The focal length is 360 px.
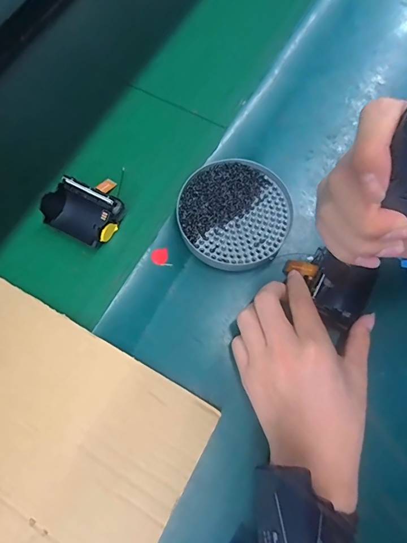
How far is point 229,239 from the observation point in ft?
1.162

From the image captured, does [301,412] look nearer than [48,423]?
Yes

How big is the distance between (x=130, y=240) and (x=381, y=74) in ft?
1.189

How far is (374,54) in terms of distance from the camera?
444 mm

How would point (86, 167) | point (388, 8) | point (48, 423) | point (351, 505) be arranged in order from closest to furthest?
1. point (351, 505)
2. point (48, 423)
3. point (86, 167)
4. point (388, 8)

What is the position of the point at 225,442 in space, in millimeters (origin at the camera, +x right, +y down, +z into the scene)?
(19, 147, 308)

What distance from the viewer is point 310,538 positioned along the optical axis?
8.48 inches

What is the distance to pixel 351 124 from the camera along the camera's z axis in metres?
0.410

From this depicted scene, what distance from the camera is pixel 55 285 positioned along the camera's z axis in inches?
13.99

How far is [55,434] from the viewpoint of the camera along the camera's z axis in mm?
307

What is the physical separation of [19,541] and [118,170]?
35.2 centimetres

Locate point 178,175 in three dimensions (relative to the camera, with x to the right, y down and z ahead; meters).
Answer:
(-0.028, -0.108, 0.400)

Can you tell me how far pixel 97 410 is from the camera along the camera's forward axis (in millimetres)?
311

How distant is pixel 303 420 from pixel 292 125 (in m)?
0.315

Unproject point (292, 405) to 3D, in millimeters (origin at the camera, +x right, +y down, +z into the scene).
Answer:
(67, 100, 266)

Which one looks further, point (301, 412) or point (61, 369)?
point (61, 369)

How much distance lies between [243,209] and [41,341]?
0.766 ft

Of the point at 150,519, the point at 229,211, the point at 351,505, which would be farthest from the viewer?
the point at 229,211

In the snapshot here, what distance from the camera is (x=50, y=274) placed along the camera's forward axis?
1.183ft

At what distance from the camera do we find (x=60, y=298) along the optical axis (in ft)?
1.149

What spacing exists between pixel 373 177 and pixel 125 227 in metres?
0.261

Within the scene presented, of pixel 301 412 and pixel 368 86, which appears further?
pixel 368 86
